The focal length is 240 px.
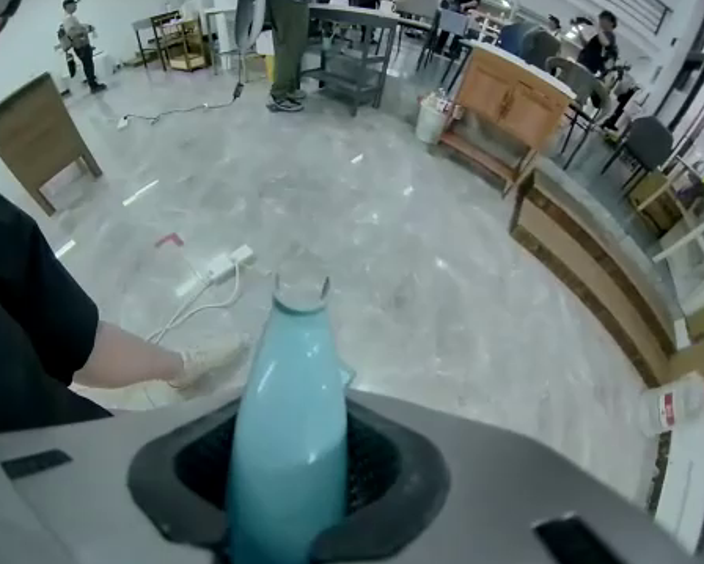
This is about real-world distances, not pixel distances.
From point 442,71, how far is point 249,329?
10.257ft

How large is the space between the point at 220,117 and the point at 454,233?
1903 millimetres

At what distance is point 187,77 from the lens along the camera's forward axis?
192.0 cm

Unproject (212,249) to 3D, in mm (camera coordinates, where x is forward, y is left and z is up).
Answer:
(874, 581, 137)

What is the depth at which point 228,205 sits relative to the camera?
1.01m

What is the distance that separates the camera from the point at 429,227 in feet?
3.96

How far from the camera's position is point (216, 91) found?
67.27 inches

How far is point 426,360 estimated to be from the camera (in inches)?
34.08

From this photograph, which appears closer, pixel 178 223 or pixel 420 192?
pixel 178 223

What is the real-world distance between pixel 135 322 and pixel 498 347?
144.8 centimetres

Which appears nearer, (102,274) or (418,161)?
(102,274)

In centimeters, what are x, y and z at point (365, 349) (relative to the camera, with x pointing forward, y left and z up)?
(83.1, -5.1, -23.6)

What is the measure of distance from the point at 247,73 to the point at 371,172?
220.5 centimetres

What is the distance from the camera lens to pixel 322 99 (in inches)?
72.23

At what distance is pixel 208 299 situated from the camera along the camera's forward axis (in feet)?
2.52

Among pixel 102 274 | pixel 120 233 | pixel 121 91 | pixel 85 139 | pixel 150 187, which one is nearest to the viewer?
pixel 102 274

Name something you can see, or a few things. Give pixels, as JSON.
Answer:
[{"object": "wooden cabinet", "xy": [509, 99]}, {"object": "teal handle", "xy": [289, 391]}]

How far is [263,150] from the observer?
50.50 inches
